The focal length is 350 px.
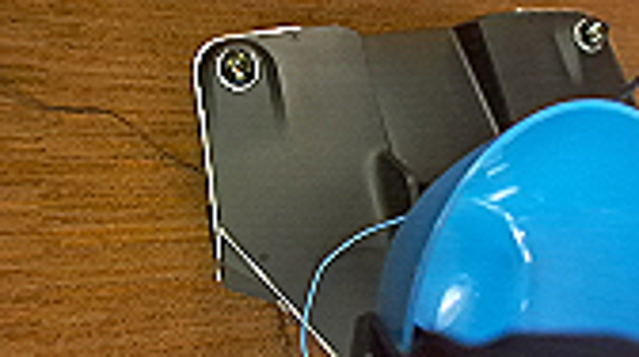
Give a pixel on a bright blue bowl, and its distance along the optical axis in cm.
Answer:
[538,229], 18.3 cm

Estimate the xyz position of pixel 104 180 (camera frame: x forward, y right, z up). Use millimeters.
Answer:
(661, -412, -3)

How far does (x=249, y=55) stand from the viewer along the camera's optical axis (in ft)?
1.46

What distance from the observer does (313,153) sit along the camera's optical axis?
0.44 metres

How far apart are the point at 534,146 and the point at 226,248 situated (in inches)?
12.78

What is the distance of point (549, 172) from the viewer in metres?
0.17

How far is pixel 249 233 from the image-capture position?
39.8cm

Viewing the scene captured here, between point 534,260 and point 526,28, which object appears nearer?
point 534,260

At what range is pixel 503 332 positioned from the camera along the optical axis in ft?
0.59

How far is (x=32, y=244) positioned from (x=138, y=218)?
18.5cm

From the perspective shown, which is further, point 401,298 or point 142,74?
point 142,74

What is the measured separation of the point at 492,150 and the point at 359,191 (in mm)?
309

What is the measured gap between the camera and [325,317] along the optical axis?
391 mm

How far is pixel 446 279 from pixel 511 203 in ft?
0.17

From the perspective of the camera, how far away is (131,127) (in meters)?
0.57

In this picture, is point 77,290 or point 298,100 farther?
point 77,290

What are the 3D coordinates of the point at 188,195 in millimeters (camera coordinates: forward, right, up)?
(682, -259, -34)

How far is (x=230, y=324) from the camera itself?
69.6 centimetres
